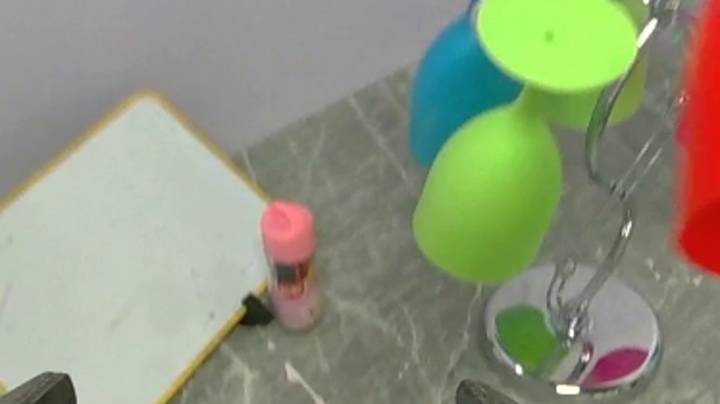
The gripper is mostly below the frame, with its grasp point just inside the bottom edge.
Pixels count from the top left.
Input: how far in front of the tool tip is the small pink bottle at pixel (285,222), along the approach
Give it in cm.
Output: 34.2 centimetres
